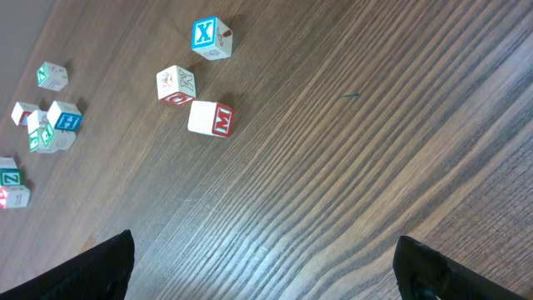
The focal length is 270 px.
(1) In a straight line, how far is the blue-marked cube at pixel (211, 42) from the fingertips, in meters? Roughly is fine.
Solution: 0.22
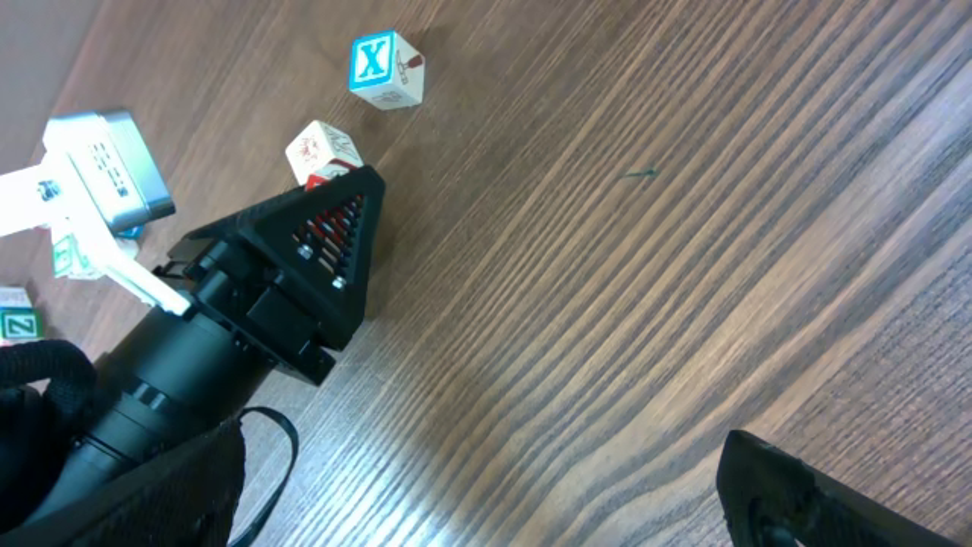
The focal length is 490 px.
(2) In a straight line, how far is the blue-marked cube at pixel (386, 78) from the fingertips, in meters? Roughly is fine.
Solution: 0.22
